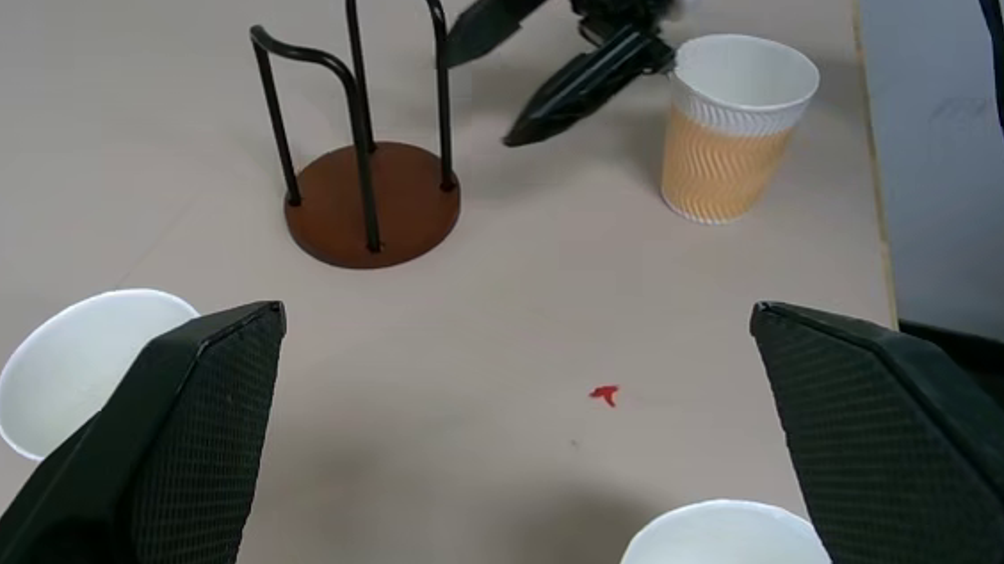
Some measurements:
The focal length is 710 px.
Prompt: Splitting the photo down the middle, which half would be safe to throw away if the paper cup is needed, right or left?
Response: left

Prompt: Stitching this image onto the right end of a panorama, would the paper cup sit nearer the stitch line than the far edge?
Response: no

